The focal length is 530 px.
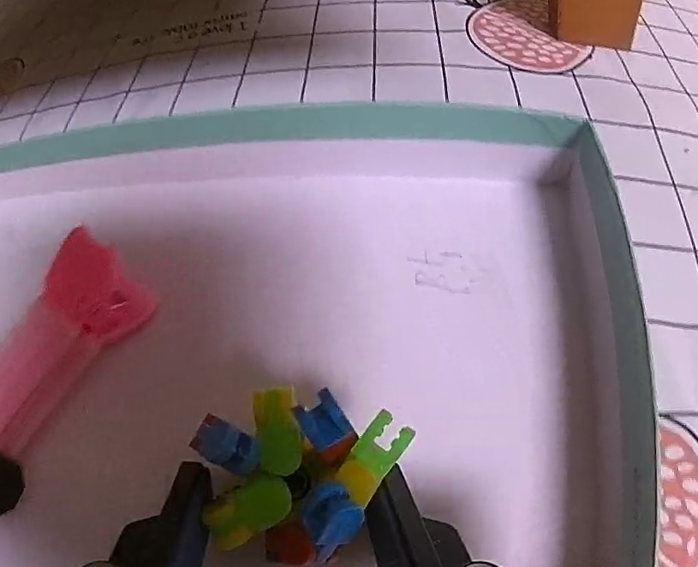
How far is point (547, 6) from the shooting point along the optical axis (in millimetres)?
236

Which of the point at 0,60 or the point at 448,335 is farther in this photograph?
the point at 0,60

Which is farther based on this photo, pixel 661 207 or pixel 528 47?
pixel 528 47

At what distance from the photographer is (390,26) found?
0.23 meters

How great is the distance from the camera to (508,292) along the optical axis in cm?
15.3

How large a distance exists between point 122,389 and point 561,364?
0.13 m

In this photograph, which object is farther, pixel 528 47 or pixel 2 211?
pixel 528 47

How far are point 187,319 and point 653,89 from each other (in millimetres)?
219

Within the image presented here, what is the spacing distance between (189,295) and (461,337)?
0.277ft

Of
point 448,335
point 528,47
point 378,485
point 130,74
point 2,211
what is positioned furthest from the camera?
point 130,74

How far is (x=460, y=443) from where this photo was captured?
0.434 ft

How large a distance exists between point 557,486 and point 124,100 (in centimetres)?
23.8

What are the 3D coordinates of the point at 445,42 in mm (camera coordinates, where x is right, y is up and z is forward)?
(46, 111, 221)

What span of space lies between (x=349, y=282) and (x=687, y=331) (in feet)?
0.36

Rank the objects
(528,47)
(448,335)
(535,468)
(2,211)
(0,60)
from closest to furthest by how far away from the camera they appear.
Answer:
(535,468), (448,335), (2,211), (528,47), (0,60)

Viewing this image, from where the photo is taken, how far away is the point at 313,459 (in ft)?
0.34

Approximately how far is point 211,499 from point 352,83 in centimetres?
17.2

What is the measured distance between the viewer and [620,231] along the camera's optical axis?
12.9 centimetres

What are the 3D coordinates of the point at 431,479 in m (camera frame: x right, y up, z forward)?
(0.022, -0.050, 0.128)

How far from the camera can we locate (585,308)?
146mm

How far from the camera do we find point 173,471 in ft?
0.44

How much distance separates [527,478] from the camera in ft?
0.41

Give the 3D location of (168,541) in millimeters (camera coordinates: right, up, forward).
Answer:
(-31, -45, 81)
